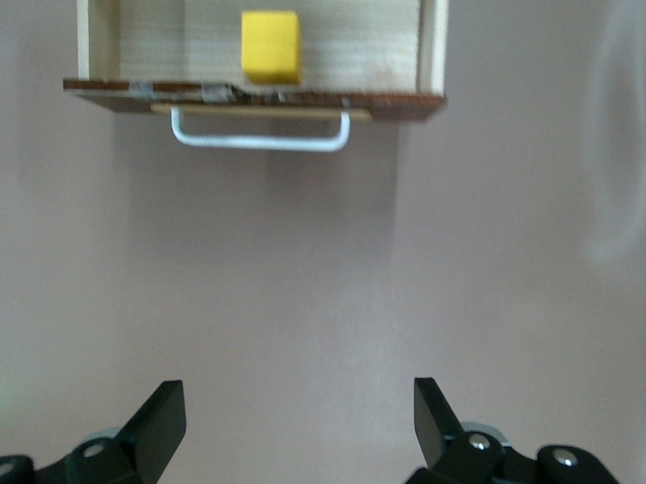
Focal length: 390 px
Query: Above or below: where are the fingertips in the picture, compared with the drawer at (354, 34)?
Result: Below.
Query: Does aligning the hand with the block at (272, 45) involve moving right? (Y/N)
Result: N.
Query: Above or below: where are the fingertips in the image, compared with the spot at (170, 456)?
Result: Above.
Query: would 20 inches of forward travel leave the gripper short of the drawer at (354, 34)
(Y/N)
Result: N.
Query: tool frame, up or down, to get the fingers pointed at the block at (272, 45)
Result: Up.
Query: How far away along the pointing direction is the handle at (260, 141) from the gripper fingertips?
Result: 20.9 centimeters.
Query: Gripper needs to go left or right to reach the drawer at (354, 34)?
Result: Right.
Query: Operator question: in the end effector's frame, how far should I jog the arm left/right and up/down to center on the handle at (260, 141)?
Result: 4.6 centimeters to the left, 13.0 centimeters up.
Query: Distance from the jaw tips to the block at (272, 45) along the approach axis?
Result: 19.8 centimeters.
